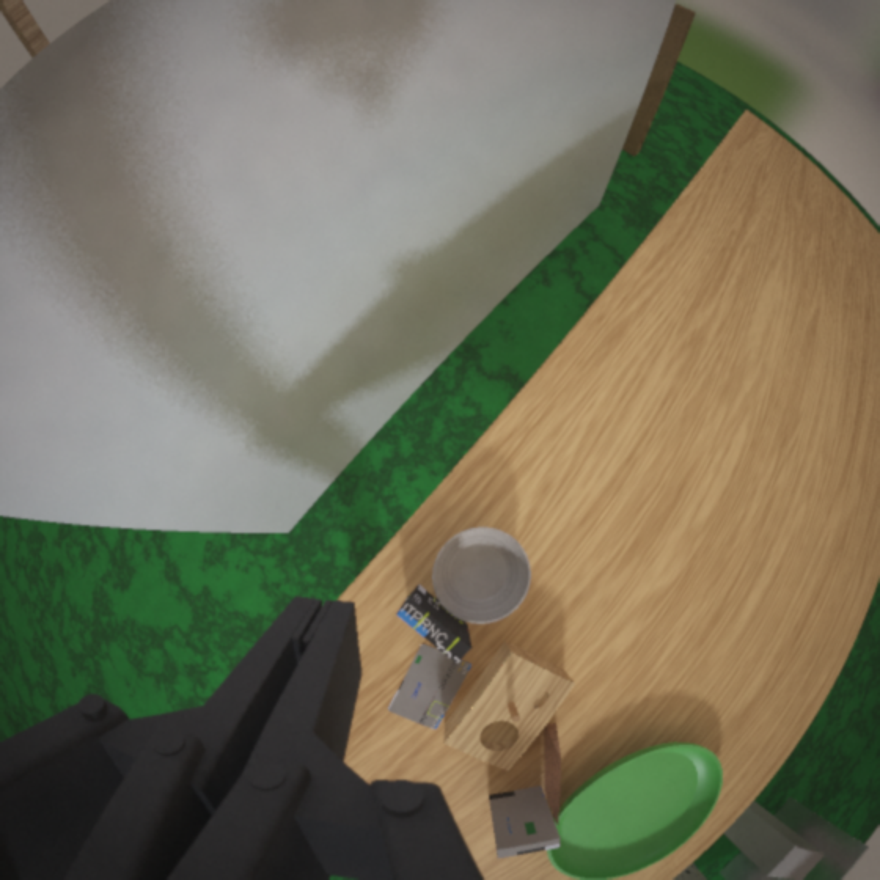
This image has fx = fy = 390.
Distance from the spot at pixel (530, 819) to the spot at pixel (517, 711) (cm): 13
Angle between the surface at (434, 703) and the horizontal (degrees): 0
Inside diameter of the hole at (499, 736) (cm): 4
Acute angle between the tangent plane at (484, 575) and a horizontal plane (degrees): 0
